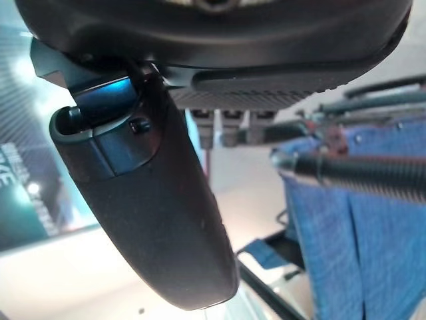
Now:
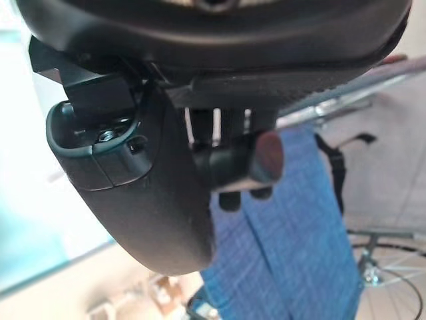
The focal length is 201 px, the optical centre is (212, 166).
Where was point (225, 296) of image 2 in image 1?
[322, 273]
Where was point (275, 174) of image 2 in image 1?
moved
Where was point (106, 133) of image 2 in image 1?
moved
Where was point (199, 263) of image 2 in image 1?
on the gripper
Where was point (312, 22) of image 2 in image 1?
on the gripper
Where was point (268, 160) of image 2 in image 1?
moved
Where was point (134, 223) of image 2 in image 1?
on the gripper
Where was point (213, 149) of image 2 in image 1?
moved
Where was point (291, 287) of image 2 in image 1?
[372, 280]
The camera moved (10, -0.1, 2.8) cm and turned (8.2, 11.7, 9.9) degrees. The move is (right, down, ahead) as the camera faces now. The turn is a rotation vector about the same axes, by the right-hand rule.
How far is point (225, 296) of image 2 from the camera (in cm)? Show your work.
Match in image 1: (322, 273)
Lens distortion: small
Corrected for the turn = (322, 273) rotated by (-8.2, -11.7, -9.9) degrees = (298, 283)
Disparity in x = 298 - 225 = 73 px
Pixels from centre = 298 - 212 = 86 px
Depth = (focal length * move right - pixels from centre * move ahead) / disparity = (201 * 10 - 86 * 2.8) / 73 = (2010 - 240.8) / 73 = 1769.2 / 73 = 24.2 cm
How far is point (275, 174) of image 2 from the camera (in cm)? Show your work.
Match in image 1: it moved, so can't triangulate
Estimated depth ≈ 10.6 cm
